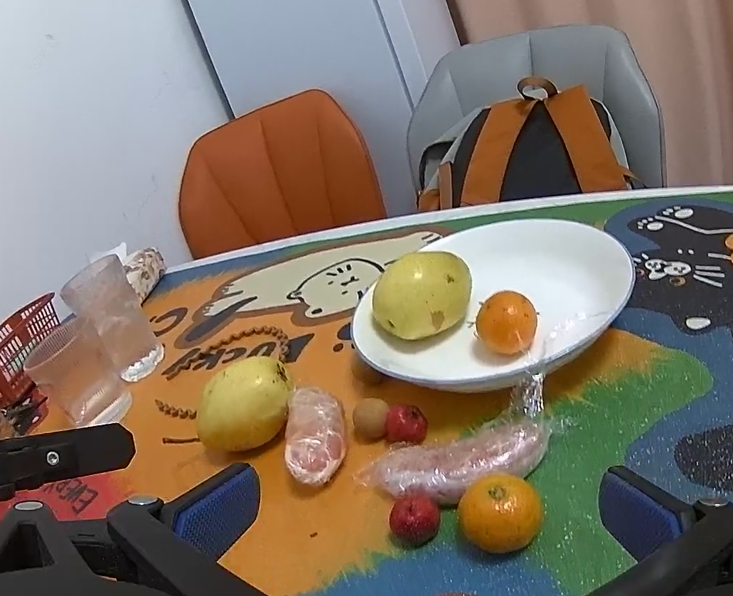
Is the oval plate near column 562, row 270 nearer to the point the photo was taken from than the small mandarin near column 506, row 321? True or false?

False

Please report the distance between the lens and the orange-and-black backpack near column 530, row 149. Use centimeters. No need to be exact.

I'd estimate 78 cm.

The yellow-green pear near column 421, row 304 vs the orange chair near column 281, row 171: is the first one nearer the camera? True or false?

True

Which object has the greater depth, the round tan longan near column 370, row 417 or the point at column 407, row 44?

The more distant is the point at column 407, row 44.

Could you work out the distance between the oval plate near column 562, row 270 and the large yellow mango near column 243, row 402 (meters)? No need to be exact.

I get 0.26 m.

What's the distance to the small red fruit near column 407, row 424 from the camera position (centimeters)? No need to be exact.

31 cm from the camera.

